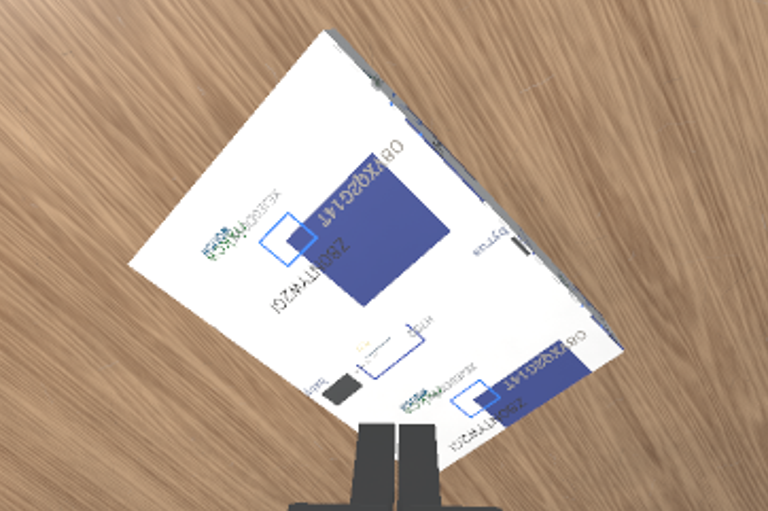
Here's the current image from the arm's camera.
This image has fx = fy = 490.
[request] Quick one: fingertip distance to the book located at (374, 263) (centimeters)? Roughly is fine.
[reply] Approximately 12 cm.
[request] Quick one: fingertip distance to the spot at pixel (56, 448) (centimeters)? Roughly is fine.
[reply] Approximately 32 cm.
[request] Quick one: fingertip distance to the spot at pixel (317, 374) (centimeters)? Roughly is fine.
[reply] Approximately 14 cm.
